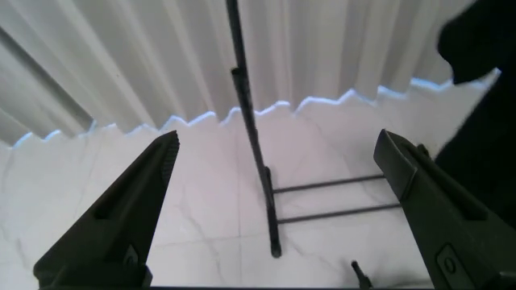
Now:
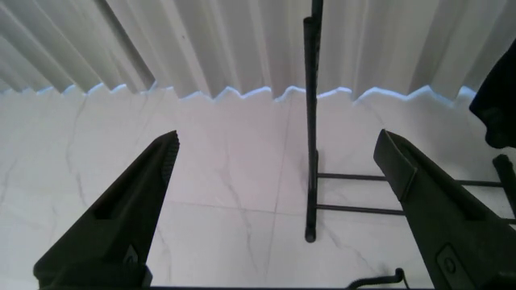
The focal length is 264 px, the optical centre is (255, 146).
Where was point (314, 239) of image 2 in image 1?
[280, 254]
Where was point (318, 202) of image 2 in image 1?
[278, 217]
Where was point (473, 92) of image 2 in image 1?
[388, 89]
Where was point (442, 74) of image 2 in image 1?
[363, 79]
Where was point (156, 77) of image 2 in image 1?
[94, 117]
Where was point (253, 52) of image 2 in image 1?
[191, 82]
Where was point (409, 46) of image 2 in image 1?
[331, 60]
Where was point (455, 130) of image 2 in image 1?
[382, 127]
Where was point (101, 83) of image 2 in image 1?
[30, 133]
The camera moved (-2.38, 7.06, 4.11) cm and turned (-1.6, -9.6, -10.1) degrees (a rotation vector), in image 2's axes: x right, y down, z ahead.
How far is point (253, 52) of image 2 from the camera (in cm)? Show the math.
Match in image 1: (191, 82)
Lens distortion: small
Corrected for the turn = (191, 82) rotated by (1.6, 9.6, 10.1) degrees = (248, 69)
Shift in y = 69 − 52 = 17 px
Pixels from centre = 69 − 146 = -77 px
Depth = (focal length × move down − pixels from centre × move ahead) ÷ shift = (264 × 7.06 − (-77) × 4.11) ÷ 17 = (1863.84 − (-316.47)) ÷ 17 = 2180.31 ÷ 17 = 128.3 cm
